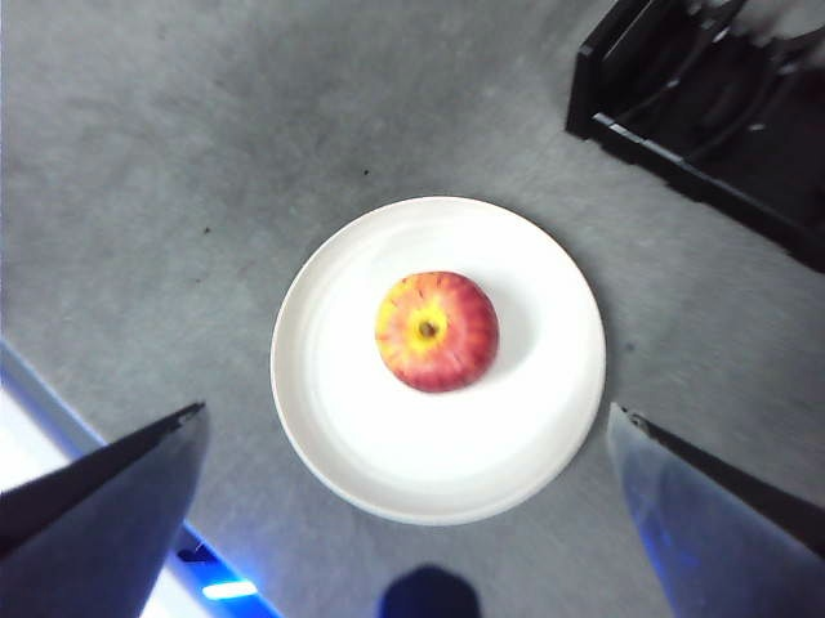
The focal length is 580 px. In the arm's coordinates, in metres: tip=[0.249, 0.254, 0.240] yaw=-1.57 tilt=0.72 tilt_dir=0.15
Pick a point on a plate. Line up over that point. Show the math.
Plate: pixel (410, 456)
Spot straight below the gripper: (468, 477)
Gap right in the image: about -0.034 m
Gap up in the image: about 0.012 m
Image right, in the arm's axes = (cos(yaw), sin(yaw)) = (cos(-1.57), sin(-1.57)) = (0.001, -1.000)
Image up, in the arm's axes = (-sin(yaw), cos(yaw)) = (1.000, 0.001)
Move = gap right * image right + gap up * image up = -0.034 * (0.001, -1.000) + 0.012 * (1.000, 0.001) = (0.012, 0.034) m
Goal = tip + move = (0.249, 0.254) + (0.012, 0.034) = (0.261, 0.288) m
Length of the move = sqrt(0.012^2 + 0.034^2) = 0.036 m
Already lined up (within 0.02 m)? 0.036 >= 0.02, so no
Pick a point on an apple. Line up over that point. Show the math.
Apple: pixel (436, 322)
Spot straight below the gripper: (468, 477)
Gap right in the image: about -0.013 m
Gap up in the image: about 0.078 m
Image right, in the arm's axes = (cos(yaw), sin(yaw)) = (cos(-1.57), sin(-1.57)) = (0.001, -1.000)
Image up, in the arm's axes = (-sin(yaw), cos(yaw)) = (1.000, 0.001)
Move = gap right * image right + gap up * image up = -0.013 * (0.001, -1.000) + 0.078 * (1.000, 0.001) = (0.078, 0.013) m
Goal = tip + move = (0.249, 0.254) + (0.078, 0.013) = (0.327, 0.267) m
Length of the move = sqrt(0.078^2 + 0.013^2) = 0.079 m
Already lined up (within 0.02 m)? 0.079 >= 0.02, so no
